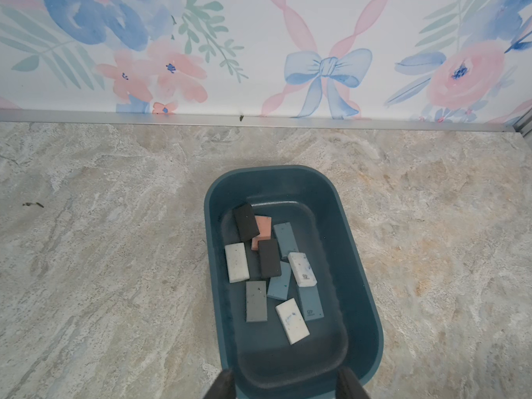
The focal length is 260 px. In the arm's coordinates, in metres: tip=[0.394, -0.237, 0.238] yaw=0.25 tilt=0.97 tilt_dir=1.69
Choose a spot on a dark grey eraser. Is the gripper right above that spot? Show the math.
Dark grey eraser: at (244, 212)
Where the gripper would land: (251, 380)
Gap right in the image ~ -0.021 m
Gap up in the image ~ 0.185 m
Image right, in the arm's axes = (cos(yaw), sin(yaw)) = (cos(0.25), sin(0.25)) = (0.969, 0.247)
Image up, in the arm's axes = (-sin(yaw), cos(yaw)) = (-0.247, 0.969)
Move = gap right * image right + gap up * image up = -0.021 * (0.969, 0.247) + 0.185 * (-0.247, 0.969) = (-0.066, 0.174) m
Target = tip + move = (0.394, -0.237) + (-0.066, 0.174) = (0.328, -0.063) m
Length of the move = sqrt((-0.066)**2 + 0.174**2) = 0.186 m
Lined up (within 0.02 m)? 0.186 >= 0.02, so no
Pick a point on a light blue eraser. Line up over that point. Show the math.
Light blue eraser: at (281, 281)
Where the gripper would land: (251, 380)
Gap right in the image ~ 0.031 m
Gap up in the image ~ 0.100 m
Image right, in the arm's axes = (cos(yaw), sin(yaw)) = (cos(0.25), sin(0.25)) = (0.969, 0.247)
Image up, in the arm's axes = (-sin(yaw), cos(yaw)) = (-0.247, 0.969)
Move = gap right * image right + gap up * image up = 0.031 * (0.969, 0.247) + 0.100 * (-0.247, 0.969) = (0.005, 0.105) m
Target = tip + move = (0.394, -0.237) + (0.005, 0.105) = (0.399, -0.132) m
Length of the move = sqrt(0.005**2 + 0.105**2) = 0.105 m
Lined up to begin with (within 0.02 m)? 0.105 >= 0.02, so no
